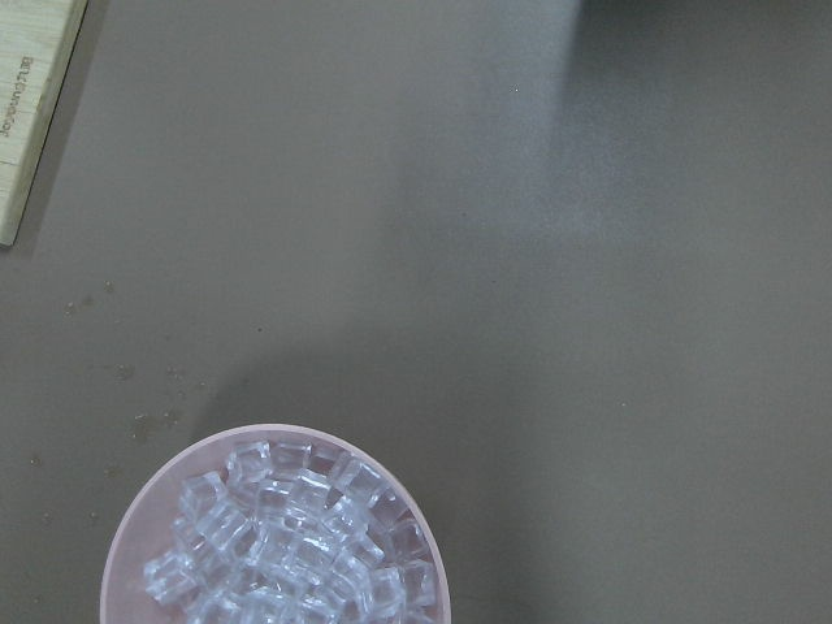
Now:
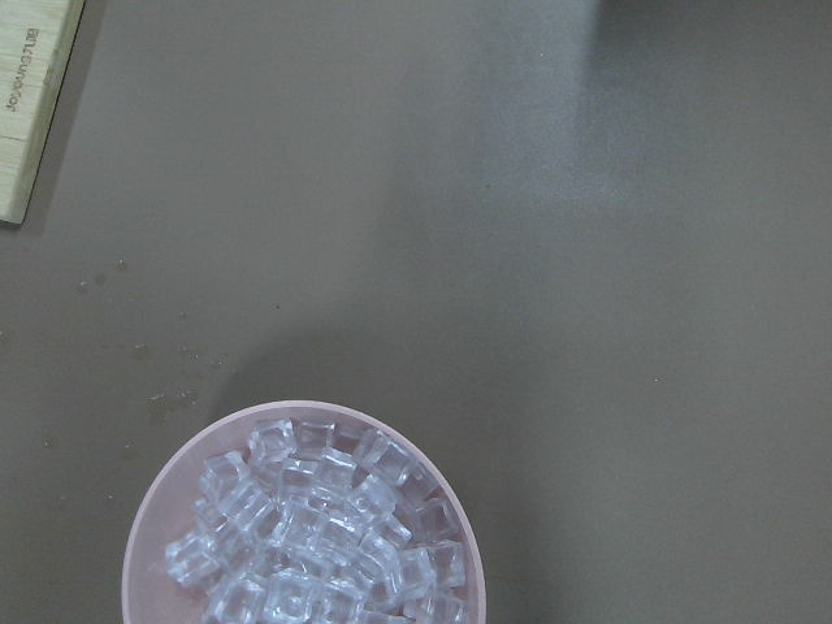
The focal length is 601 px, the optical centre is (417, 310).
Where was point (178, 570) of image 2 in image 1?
[156, 587]
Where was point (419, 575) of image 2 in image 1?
[390, 594]
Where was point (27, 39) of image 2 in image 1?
[22, 67]
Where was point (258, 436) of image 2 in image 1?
[235, 457]
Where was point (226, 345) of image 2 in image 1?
[209, 366]
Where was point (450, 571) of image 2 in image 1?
[421, 590]
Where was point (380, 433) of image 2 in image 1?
[354, 456]
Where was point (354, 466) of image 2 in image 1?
[328, 487]
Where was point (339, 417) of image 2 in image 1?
[315, 440]
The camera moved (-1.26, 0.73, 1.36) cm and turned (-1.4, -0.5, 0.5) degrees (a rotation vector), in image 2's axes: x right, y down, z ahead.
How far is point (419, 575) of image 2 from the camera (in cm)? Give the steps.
In image 1: (390, 594)
Lens distortion: small
With the camera's turn undone = (390, 594) rotated by (1.4, 0.5, -0.5) degrees = (398, 576)
Parallax in x = 398 - 419 = -21 px
Pixels from centre = 398 - 417 = -19 px
Depth = (focal length · move right - pixels from centre · move ahead) / parallax = (601 · (-1.26) - (-19) · 1.36) / (-21) = (-757.26 - (-25.84)) / (-21) = -731.42 / (-21) = 34.8 cm
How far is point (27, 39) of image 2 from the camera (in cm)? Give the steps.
In image 1: (22, 67)
Lens distortion: small
With the camera's turn undone = (22, 67) rotated by (1.4, 0.5, -0.5) degrees = (23, 55)
Parallax in y = 55 - 39 = 16 px
Pixels from centre = 55 - 310 = -255 px
Depth = (focal length · move down - pixels from centre · move ahead) / parallax = (601 · 0.73 - (-255) · 1.36) / 16 = (438.73 - (-346.8)) / 16 = 785.53 / 16 = 49.1 cm
